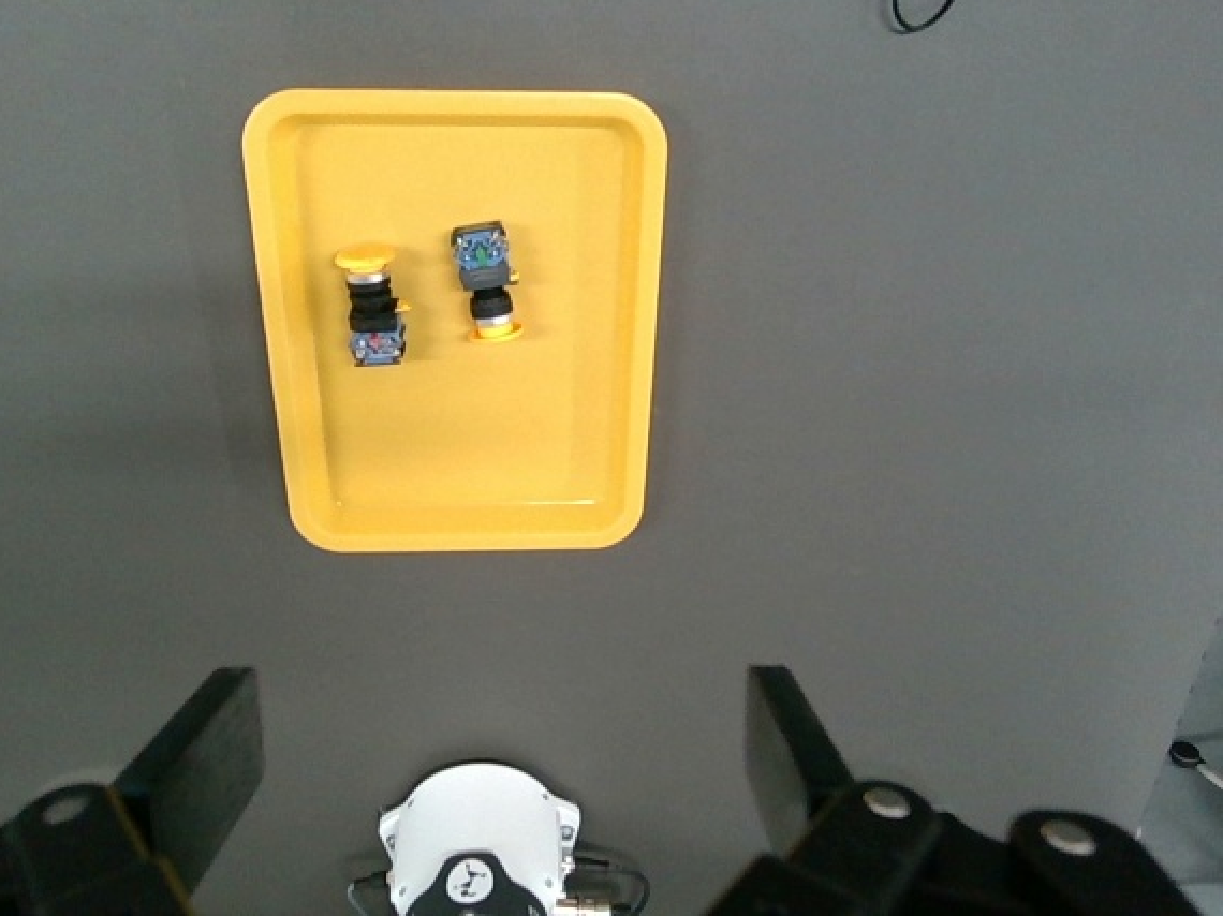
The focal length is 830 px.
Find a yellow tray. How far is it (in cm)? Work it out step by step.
Position in the image: (556, 380)
Edge pixels: (454, 91), (454, 550)
Span in the image = 550 - 91 = 459 px
Real span ≈ 33.6 cm
Distance = focal length · real span / span in the image = 830 · 33.6 / 459 = 60.8 cm
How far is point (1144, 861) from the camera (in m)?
0.09
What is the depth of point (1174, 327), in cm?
62.4
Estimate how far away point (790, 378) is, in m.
0.63
